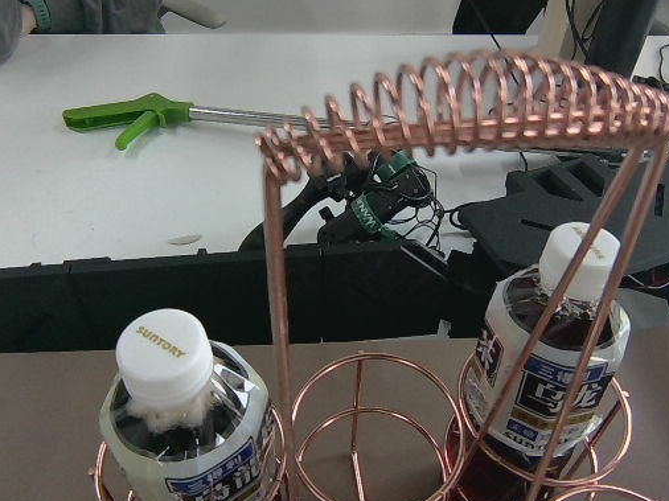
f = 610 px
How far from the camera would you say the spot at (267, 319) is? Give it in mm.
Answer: 509 mm.
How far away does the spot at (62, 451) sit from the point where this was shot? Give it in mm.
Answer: 408 mm.
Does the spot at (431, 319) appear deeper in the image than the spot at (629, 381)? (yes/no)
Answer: Yes.
